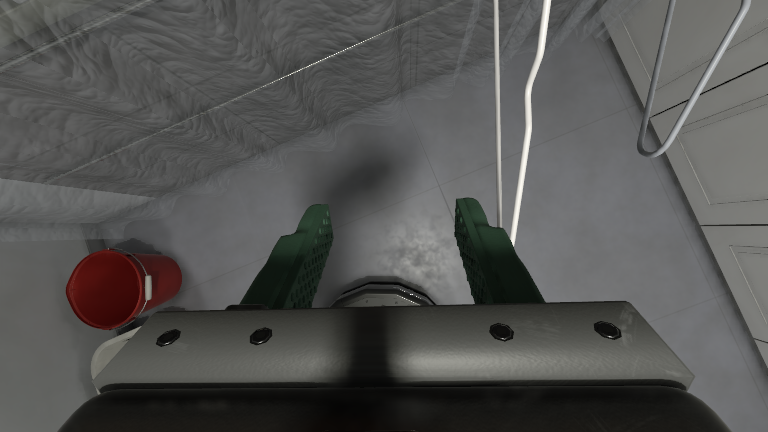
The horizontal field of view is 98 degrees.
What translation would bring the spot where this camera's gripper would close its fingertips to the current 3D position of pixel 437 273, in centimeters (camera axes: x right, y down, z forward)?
(21.3, 23.2, 118.9)

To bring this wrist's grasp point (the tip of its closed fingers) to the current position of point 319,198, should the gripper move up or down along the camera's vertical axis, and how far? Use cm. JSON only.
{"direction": "up", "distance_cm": 7.5}

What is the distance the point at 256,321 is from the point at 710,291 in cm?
177.0

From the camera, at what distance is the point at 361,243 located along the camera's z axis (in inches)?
54.37

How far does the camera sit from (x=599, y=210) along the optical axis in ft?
4.31

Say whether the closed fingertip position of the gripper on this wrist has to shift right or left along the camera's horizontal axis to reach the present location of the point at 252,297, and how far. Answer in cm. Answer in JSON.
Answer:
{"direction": "left", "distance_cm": 4.4}

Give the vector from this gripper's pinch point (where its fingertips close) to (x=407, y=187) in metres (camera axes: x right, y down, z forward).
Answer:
(0.093, -0.119, 1.212)

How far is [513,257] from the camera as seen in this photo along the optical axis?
11.2cm

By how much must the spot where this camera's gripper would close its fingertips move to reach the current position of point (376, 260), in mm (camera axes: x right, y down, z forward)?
(-35, 182, 1210)

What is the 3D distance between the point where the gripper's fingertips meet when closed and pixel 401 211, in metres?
1.21

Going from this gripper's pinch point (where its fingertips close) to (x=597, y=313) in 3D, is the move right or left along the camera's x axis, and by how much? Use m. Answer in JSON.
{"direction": "right", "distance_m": 0.041}

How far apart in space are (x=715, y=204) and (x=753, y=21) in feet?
1.89

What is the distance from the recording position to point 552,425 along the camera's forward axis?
0.05 meters

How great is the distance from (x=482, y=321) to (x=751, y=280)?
1.61 metres

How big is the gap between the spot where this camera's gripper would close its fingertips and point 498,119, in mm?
135

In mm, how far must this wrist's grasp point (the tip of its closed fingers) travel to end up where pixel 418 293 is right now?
1130

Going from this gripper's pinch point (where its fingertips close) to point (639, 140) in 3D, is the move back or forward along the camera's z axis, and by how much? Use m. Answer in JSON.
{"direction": "forward", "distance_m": 0.073}

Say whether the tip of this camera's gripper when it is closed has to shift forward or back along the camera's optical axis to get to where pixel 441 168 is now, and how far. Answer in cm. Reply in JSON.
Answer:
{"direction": "forward", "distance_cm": 120.5}

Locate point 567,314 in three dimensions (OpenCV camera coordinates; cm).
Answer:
(3.9, 2.1, 7.1)

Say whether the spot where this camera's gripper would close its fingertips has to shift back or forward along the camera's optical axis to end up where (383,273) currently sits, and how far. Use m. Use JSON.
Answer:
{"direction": "forward", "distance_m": 1.205}
